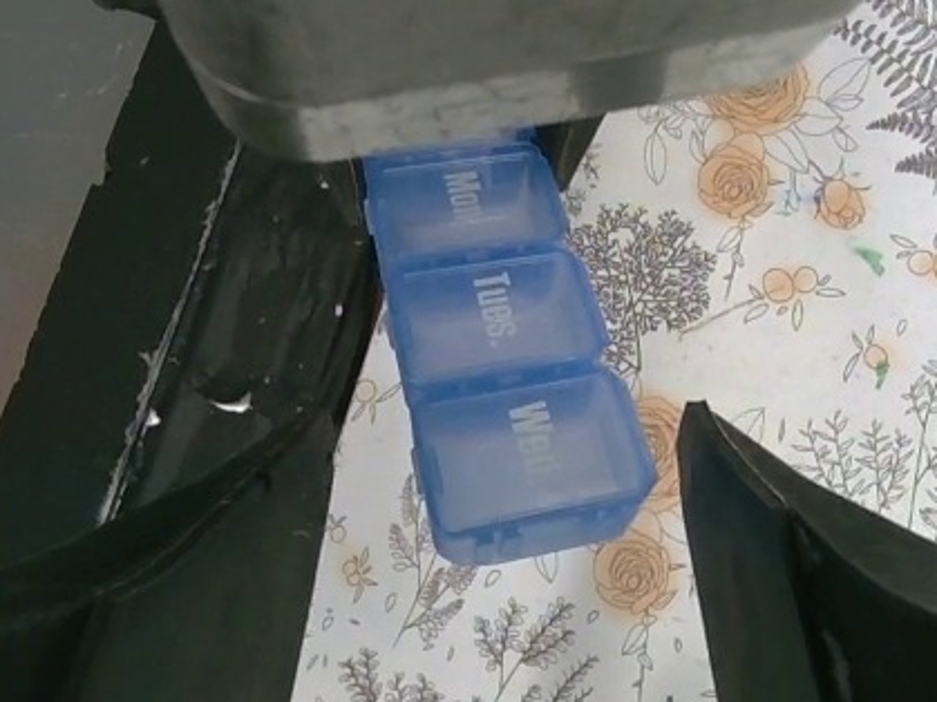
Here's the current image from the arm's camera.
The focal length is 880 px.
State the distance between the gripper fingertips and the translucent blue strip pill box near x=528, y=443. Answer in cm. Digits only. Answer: 0.7
